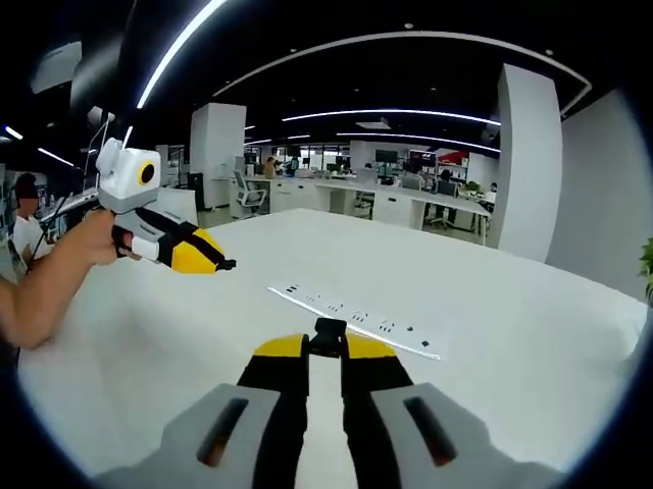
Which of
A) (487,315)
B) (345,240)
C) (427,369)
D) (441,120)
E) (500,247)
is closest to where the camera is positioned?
(427,369)

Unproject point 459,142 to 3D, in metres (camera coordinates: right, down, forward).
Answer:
(3.460, -2.632, 4.305)

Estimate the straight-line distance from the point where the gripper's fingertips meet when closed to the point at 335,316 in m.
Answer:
0.18

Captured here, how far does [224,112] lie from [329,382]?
17.747ft

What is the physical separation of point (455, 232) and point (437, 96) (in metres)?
2.61

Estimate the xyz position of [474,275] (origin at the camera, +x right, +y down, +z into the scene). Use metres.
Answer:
(0.360, 0.076, 0.424)

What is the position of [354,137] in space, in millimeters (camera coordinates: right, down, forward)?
(690, -2523, 4601)

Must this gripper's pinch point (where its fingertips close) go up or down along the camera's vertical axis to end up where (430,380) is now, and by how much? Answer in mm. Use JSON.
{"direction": "down", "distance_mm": 99}

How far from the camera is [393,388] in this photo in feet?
0.20

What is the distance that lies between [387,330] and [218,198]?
494.4 cm

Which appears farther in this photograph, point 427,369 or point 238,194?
point 238,194

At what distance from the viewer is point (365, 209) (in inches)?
151.87

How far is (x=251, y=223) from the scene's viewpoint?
0.76 m

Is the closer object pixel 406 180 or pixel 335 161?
pixel 406 180

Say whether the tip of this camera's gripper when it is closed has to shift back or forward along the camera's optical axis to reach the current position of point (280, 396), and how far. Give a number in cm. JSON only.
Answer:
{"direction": "back", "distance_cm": 7.1}

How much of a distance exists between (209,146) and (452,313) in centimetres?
509.0

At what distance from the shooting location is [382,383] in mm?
66

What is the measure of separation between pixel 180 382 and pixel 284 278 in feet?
0.88

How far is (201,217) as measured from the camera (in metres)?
3.78

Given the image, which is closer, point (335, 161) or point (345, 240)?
point (345, 240)

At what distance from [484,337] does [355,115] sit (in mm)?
5403

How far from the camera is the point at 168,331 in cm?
22.6

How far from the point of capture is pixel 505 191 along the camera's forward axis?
1.65 m

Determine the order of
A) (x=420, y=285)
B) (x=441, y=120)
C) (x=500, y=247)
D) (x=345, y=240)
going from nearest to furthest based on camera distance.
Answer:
(x=420, y=285) → (x=345, y=240) → (x=500, y=247) → (x=441, y=120)

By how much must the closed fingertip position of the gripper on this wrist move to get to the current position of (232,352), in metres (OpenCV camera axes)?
(-0.123, 0.076, 0.091)

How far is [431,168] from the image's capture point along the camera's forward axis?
416.3 cm

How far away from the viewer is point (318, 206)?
107.83 inches
